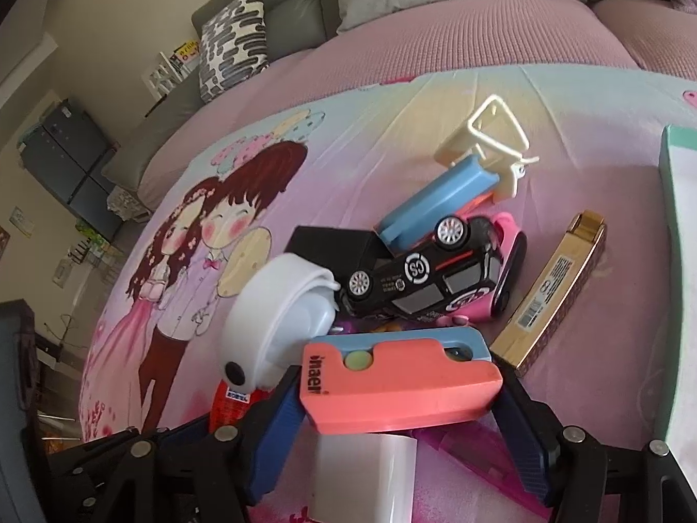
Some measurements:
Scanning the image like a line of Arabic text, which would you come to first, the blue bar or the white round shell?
the blue bar
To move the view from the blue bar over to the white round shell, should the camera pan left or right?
left
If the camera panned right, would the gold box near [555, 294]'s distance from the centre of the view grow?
no
